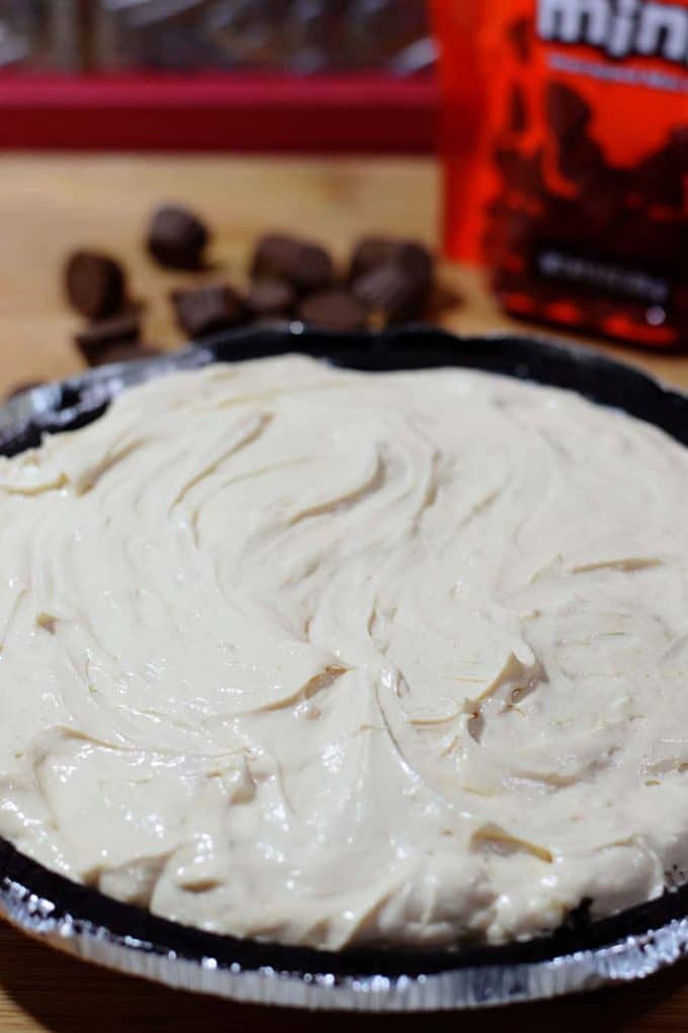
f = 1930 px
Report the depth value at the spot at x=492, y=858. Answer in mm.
466

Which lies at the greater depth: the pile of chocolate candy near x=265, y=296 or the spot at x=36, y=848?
pile of chocolate candy near x=265, y=296

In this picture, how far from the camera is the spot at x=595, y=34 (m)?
0.649

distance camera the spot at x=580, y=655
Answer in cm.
50.1

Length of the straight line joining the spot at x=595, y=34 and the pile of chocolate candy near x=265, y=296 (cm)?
14.9

